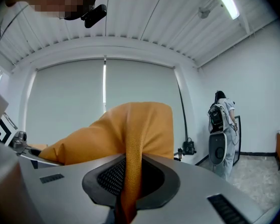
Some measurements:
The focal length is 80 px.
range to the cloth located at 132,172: 8.0 cm
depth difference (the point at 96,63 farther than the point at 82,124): 19.4 cm
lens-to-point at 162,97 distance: 148.1 cm
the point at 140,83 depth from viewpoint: 136.1 cm
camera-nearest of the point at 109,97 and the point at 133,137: the point at 133,137
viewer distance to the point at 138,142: 9.9 cm
